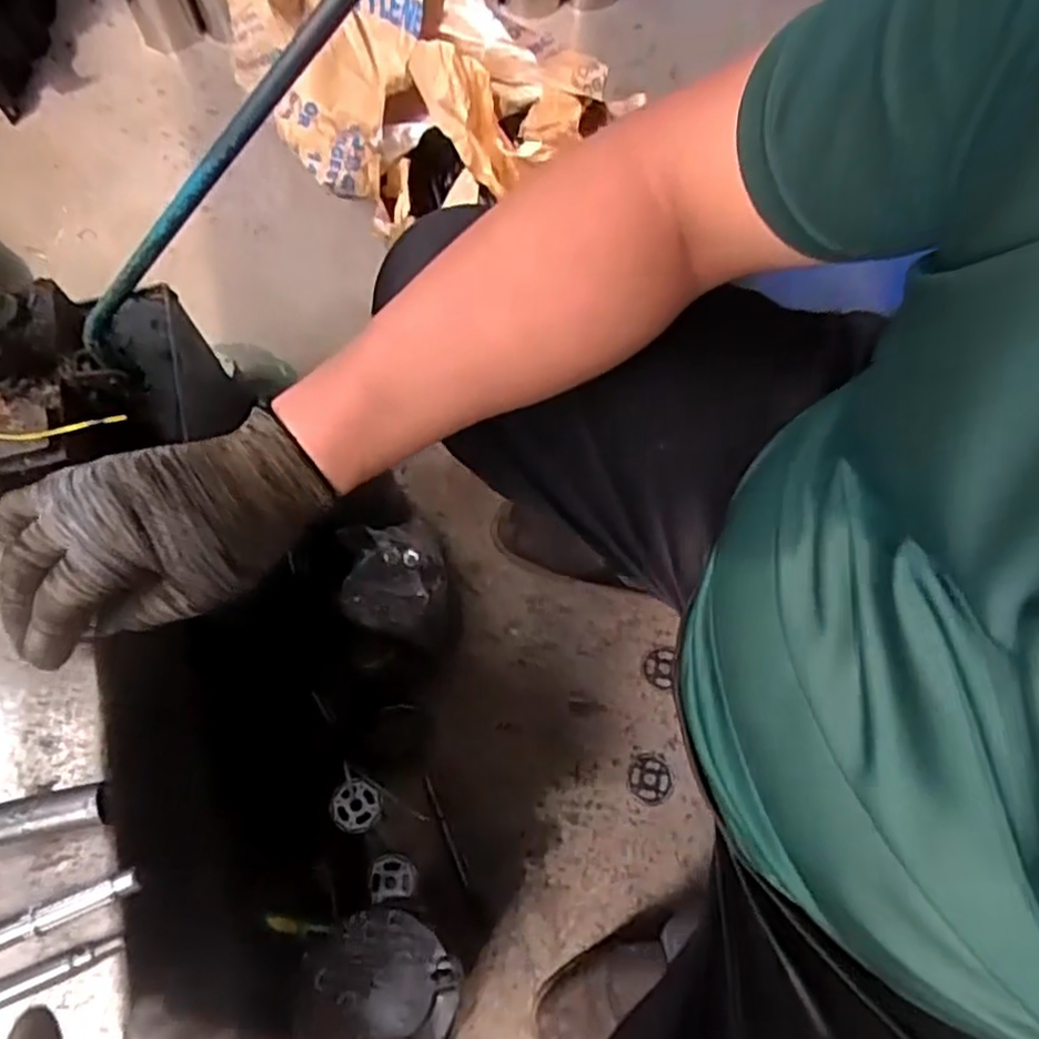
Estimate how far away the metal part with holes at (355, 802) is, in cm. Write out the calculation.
Edge pixels: (355, 777), (355, 834)
True size ~ 5.8 cm
Size in the image = 834 - 777 = 57 px
Focal length ~ 770 px
Distance from the camera = focal length * true size / size in the image = 770 * 5.8 / 57 = 78.4 cm
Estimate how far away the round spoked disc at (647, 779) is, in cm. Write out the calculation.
Edge pixels: (650, 752), (650, 806)
True size ~ 5.6 cm
Size in the image = 806 - 752 = 54 px
Distance from the camera = focal length * true size / size in the image = 770 * 5.6 / 54 = 79.9 cm
